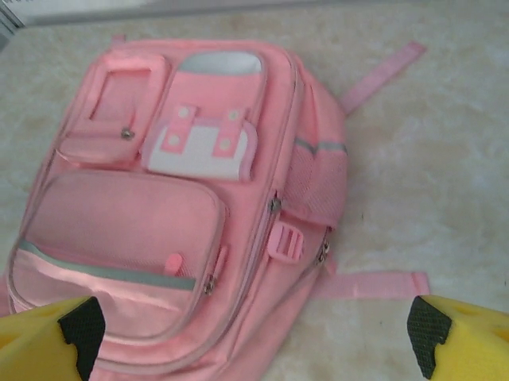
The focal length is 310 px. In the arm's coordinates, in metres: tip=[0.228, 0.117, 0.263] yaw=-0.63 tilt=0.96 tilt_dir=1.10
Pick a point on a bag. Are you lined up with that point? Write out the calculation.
Bag: at (159, 206)
Going straight down, the gripper lands at: (311, 344)
Offset right in the picture ≈ -0.127 m
Offset up in the picture ≈ 0.118 m
Picture right, in the arm's axes = (cos(yaw), sin(yaw)) = (cos(-0.63), sin(-0.63)) = (0.808, -0.589)
Picture up, in the arm's axes = (-sin(yaw), cos(yaw)) = (0.589, 0.808)
Move = offset right × picture right + offset up × picture up = -0.127 × (0.808, -0.589) + 0.118 × (0.589, 0.808) = (-0.033, 0.170) m
Goal = tip + move = (0.228, 0.117) + (-0.033, 0.170) = (0.195, 0.287) m
Distance to move = √((-0.033)² + 0.170²) = 0.173 m
Lined up (within 0.02 m)? 0.173 ≥ 0.02, so no
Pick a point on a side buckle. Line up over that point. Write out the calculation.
Side buckle: at (284, 243)
Going straight down, the gripper lands at: (311, 344)
Offset right in the picture ≈ -0.013 m
Offset up in the picture ≈ 0.082 m
Picture right, in the arm's axes = (cos(yaw), sin(yaw)) = (cos(-0.63), sin(-0.63)) = (0.808, -0.589)
Picture up, in the arm's axes = (-sin(yaw), cos(yaw)) = (0.589, 0.808)
Move = offset right × picture right + offset up × picture up = -0.013 × (0.808, -0.589) + 0.082 × (0.589, 0.808) = (0.038, 0.074) m
Goal = tip + move = (0.228, 0.117) + (0.038, 0.074) = (0.266, 0.191) m
Distance to move = √(0.038² + 0.074²) = 0.083 m
Lined up already (within 0.02 m)? 0.083 ≥ 0.02, so no
